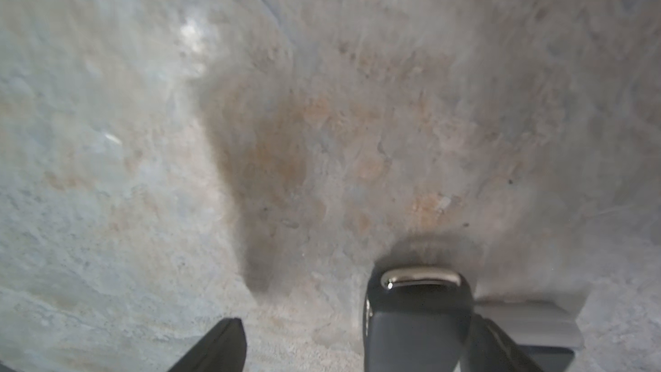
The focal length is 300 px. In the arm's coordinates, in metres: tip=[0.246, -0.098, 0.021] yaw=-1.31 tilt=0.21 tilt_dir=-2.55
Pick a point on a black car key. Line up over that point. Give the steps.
Black car key: at (418, 310)
Going straight down, the gripper lands at: (357, 328)
Error right in the picture ≈ 0.017 m
Error up in the picture ≈ 0.016 m
Picture right, in the arm's axes = (cos(yaw), sin(yaw)) = (cos(-1.31), sin(-1.31)) = (0.258, -0.966)
Picture up, in the arm's axes = (-sin(yaw), cos(yaw)) = (0.966, 0.258)
Move = error right × picture right + error up × picture up = 0.017 × (0.258, -0.966) + 0.016 × (0.966, 0.258) = (0.020, -0.012) m
Goal = tip + move = (0.246, -0.098) + (0.020, -0.012) = (0.266, -0.110) m
Distance to move = √(0.020² + (-0.012)²) = 0.023 m
Lined up before moving (within 0.02 m)? 0.023 ≥ 0.02, so no
